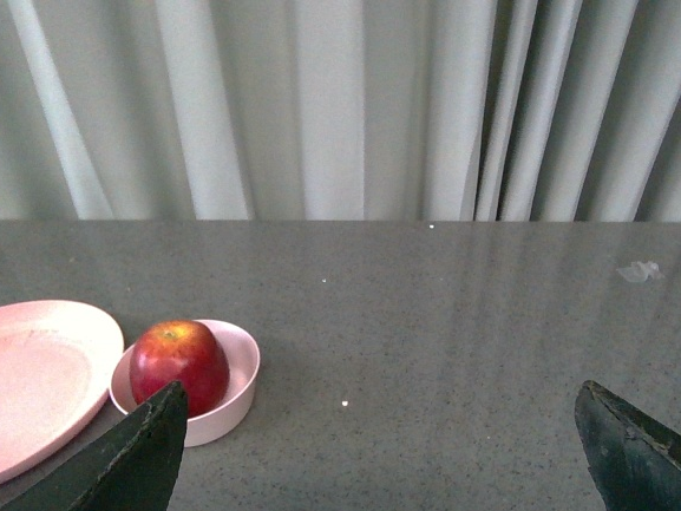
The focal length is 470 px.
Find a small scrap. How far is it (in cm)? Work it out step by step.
Location: (640, 270)
Opposite edges: (617, 272), (660, 272)
Span in the image = 660 - 617 = 43 px
True span ~ 5.5 cm
Distance from the camera = focal length * true span / span in the image = 470 * 5.5 / 43 = 60.1 cm
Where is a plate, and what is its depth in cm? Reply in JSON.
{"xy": [31, 387], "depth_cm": 41.6}
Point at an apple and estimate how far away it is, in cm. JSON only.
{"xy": [179, 365], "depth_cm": 35.0}
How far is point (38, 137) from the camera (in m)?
0.67
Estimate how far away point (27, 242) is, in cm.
66.1
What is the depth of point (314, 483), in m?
0.34
